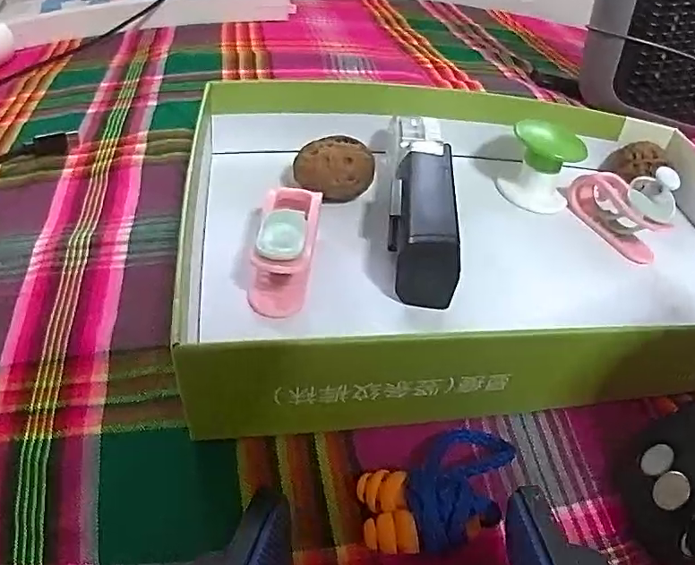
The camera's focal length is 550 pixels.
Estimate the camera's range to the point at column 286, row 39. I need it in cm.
roughly 37 cm

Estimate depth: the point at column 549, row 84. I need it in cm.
roughly 36 cm

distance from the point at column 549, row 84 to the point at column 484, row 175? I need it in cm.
roughly 17 cm

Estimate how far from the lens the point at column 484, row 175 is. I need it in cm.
roughly 24 cm

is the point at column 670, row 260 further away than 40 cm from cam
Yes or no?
no

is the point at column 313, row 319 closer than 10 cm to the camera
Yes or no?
no

